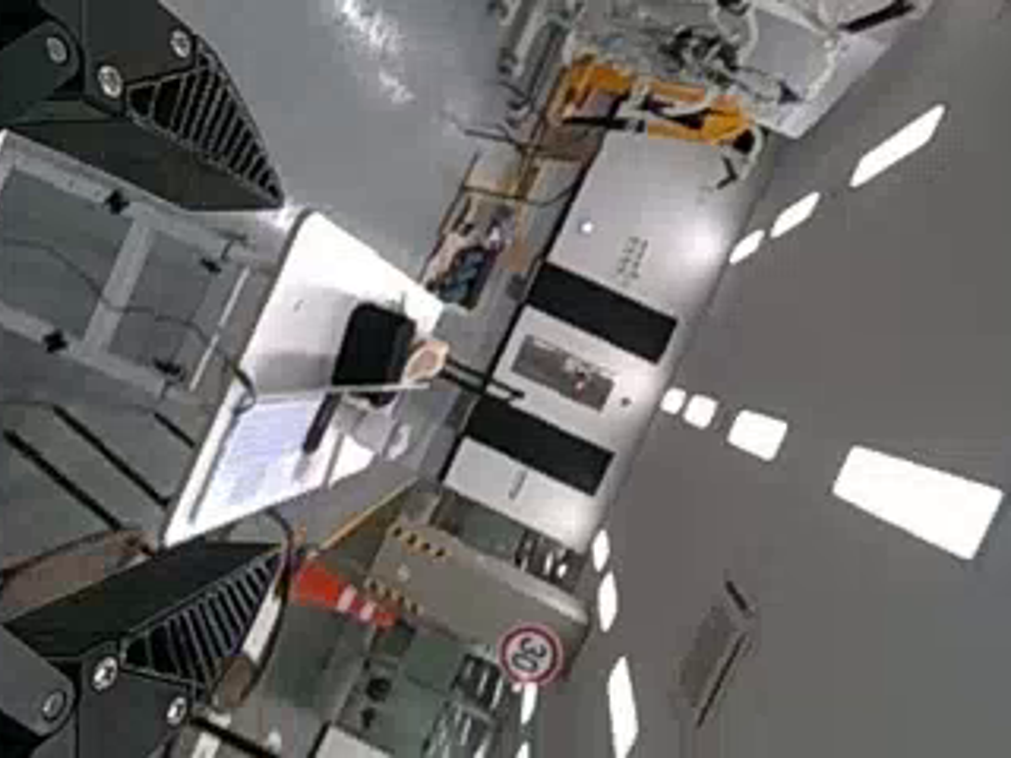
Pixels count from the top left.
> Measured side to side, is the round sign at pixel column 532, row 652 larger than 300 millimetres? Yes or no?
Yes
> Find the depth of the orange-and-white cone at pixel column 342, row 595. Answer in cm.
About 460.7 centimetres.
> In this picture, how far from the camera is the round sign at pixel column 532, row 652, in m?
The camera is 4.756 metres from the round sign at pixel column 532, row 652.
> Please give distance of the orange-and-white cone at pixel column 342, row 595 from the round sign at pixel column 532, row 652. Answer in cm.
About 136.5 centimetres.
